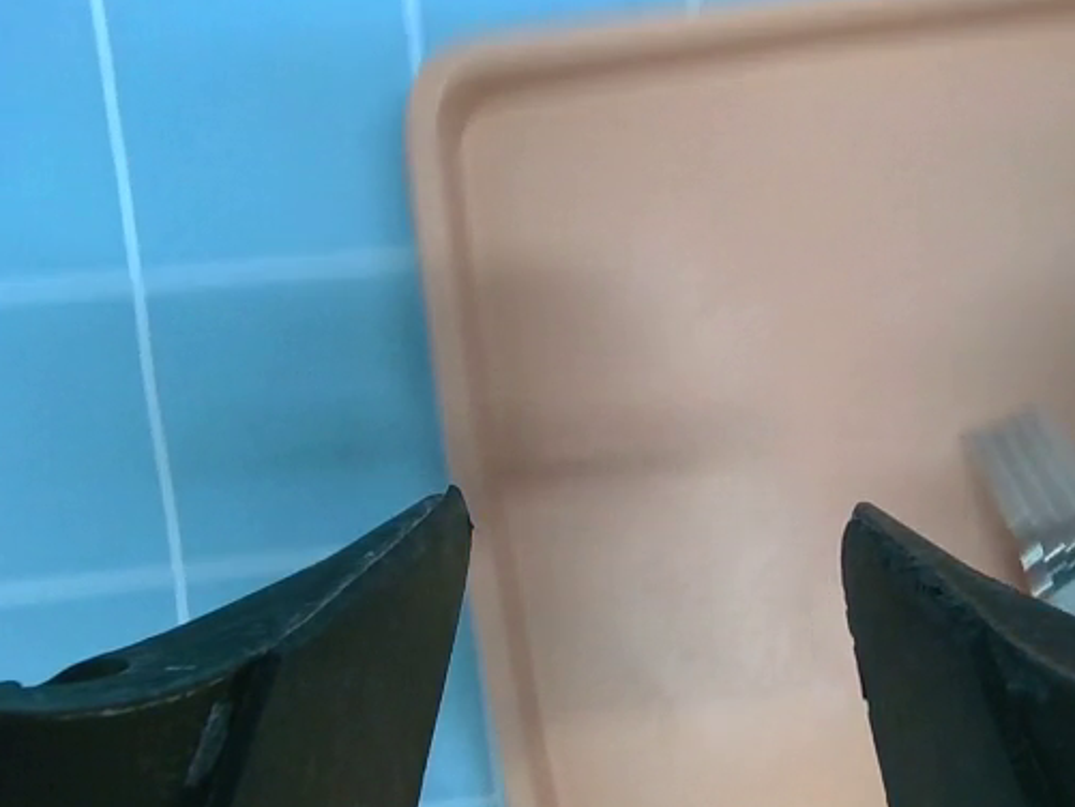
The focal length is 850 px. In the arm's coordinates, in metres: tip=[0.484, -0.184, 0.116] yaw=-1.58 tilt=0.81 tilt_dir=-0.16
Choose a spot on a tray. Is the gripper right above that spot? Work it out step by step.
Tray: at (758, 250)
Going straight down, the gripper lands at: (601, 449)
Offset right in the image ~ 0.046 m
Offset up in the image ~ 0.058 m
Image right, in the arm's axes = (cos(yaw), sin(yaw)) = (cos(-1.58), sin(-1.58)) = (-0.009, -1.000)
Image up, in the arm's axes = (-sin(yaw), cos(yaw)) = (1.000, -0.009)
Move = offset right * image right + offset up * image up = 0.046 * (-0.009, -1.000) + 0.058 * (1.000, -0.009) = (0.058, -0.047) m
Goal = tip + move = (0.484, -0.184) + (0.058, -0.047) = (0.542, -0.231) m
Length of the move = sqrt(0.058**2 + (-0.047)**2) = 0.075 m
Lined up (within 0.02 m)? 0.075 >= 0.02, so no
